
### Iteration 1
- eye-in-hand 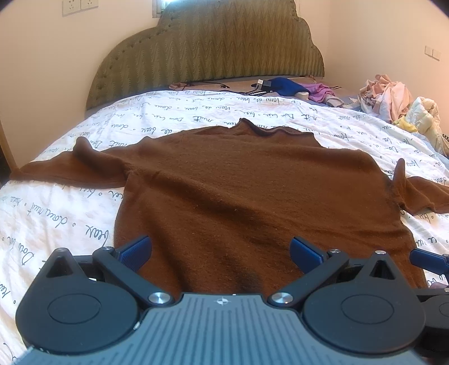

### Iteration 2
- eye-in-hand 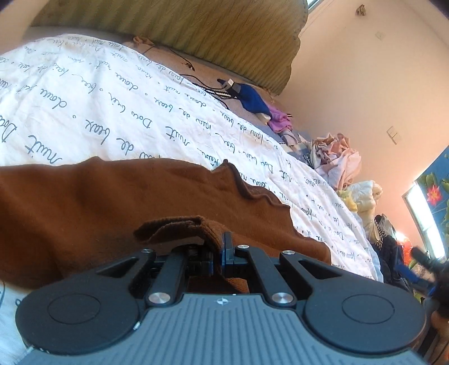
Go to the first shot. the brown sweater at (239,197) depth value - 0.258 m.
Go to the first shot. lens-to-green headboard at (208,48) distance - 0.955 m.
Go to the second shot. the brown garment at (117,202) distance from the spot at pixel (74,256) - 0.070 m.
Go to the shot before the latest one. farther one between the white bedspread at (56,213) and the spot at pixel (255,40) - The spot at pixel (255,40).
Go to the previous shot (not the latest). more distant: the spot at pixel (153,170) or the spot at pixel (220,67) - The spot at pixel (220,67).
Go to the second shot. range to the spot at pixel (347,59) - 1.587 m.
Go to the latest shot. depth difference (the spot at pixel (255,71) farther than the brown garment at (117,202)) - 1.206 m.
